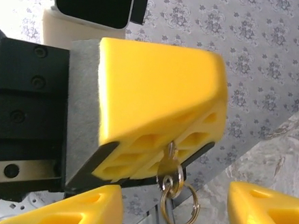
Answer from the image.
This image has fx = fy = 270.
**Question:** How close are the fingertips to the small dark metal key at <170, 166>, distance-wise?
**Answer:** 0.5 inches

